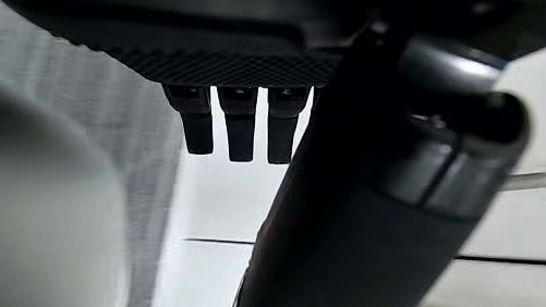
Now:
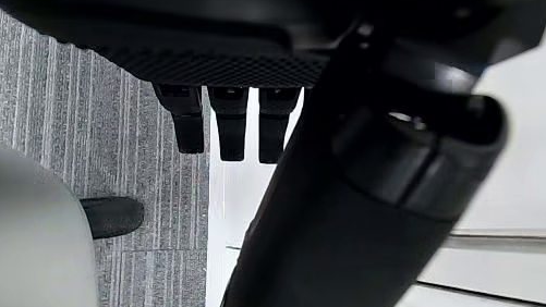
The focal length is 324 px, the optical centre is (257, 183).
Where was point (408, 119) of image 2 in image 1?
on the gripper
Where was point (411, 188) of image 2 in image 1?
on the gripper
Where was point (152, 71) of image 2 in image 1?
on the gripper
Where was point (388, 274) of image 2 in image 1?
on the gripper
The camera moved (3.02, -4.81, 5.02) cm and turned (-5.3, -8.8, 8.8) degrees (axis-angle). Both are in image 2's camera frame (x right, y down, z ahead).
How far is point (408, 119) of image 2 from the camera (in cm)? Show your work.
Match in image 1: it moves with the camera, so can't triangulate
Depth by eye ≈ 4.0 cm
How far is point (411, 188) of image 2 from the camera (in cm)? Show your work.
Match in image 1: it moves with the camera, so can't triangulate
Depth by eye ≈ 4.1 cm
